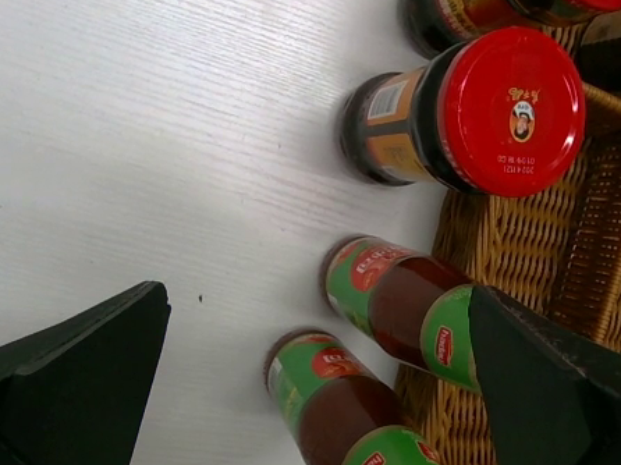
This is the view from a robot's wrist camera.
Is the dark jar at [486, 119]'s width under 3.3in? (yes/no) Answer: yes
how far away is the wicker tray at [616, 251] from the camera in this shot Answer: ~13.4in
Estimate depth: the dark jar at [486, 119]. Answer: ~8.2in
